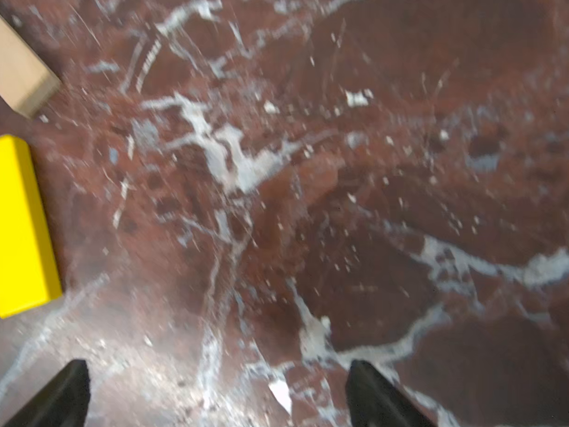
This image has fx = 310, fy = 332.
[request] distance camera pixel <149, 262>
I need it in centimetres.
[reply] 17.1 cm
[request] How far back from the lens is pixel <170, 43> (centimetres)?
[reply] 17.8 cm
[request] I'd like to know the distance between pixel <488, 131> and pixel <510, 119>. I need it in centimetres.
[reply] 1.4 cm
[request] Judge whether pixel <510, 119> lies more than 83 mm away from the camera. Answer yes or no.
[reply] Yes
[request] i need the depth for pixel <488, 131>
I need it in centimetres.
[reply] 20.4 cm
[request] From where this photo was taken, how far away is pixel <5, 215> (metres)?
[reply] 0.146 m
